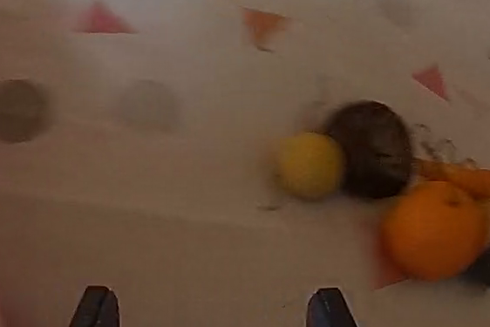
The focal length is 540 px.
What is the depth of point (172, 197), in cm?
20.4
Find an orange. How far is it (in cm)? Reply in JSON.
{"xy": [435, 230], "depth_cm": 19.5}
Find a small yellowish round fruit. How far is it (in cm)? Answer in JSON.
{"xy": [309, 163], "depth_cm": 21.0}
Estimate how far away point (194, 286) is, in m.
0.187
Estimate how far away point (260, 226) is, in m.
0.207
